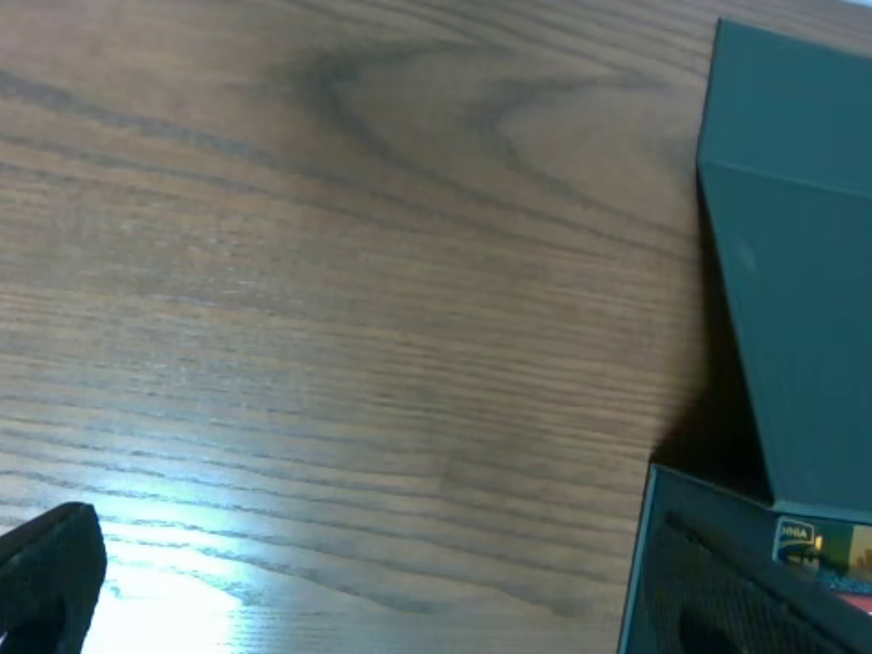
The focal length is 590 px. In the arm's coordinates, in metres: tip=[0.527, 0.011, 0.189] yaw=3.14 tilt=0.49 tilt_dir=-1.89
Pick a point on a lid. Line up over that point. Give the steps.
Lid: at (823, 135)
Going straight down, the gripper lands at: (301, 400)
Offset right in the picture ≈ 0.288 m
Offset up in the picture ≈ 0.147 m
Picture right, in the arm's axes = (cos(yaw), sin(yaw)) = (cos(3.14), sin(3.14)) = (-1.000, 0.002)
Picture up, in the arm's axes = (-sin(yaw), cos(yaw)) = (-0.002, -1.000)
Move = offset right × picture right + offset up × picture up = 0.288 × (-1.000, 0.002) + 0.147 × (-0.002, -1.000) = (-0.288, -0.146) m
Goal = tip + move = (0.527, 0.011) + (-0.288, -0.146) = (0.239, -0.135) m
Distance to move = √((-0.288)² + (-0.146)²) = 0.323 m
Lined up before the move (within 0.02 m)? 0.323 ≥ 0.02, so no
